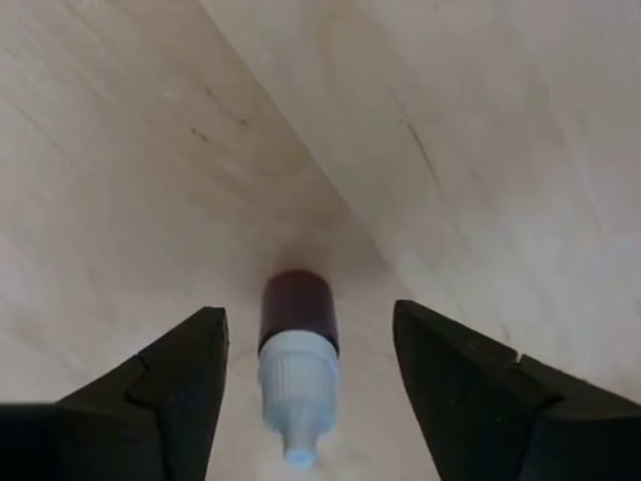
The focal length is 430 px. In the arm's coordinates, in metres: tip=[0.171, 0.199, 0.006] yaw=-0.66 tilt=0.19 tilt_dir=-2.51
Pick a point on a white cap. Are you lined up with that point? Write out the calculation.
White cap: at (298, 350)
Where the gripper would land: (312, 315)
Error right in the picture ≈ -0.004 m
Error up in the picture ≈ 0.003 m
Picture right, in the arm's axes = (cos(yaw), sin(yaw)) = (cos(-0.66), sin(-0.66)) = (0.790, -0.613)
Picture up, in the arm's axes = (-sin(yaw), cos(yaw)) = (0.613, 0.790)
Move = error right × picture right + error up × picture up = -0.004 × (0.790, -0.613) + 0.003 × (0.613, 0.790) = (-0.001, 0.005) m
New position = tip + move = (0.171, 0.199) + (-0.001, 0.005) = (0.170, 0.204) m
Distance to move = √((-0.001)² + 0.005²) = 0.005 m
Lined up (within 0.02 m)? 0.005 < 0.02, so yes
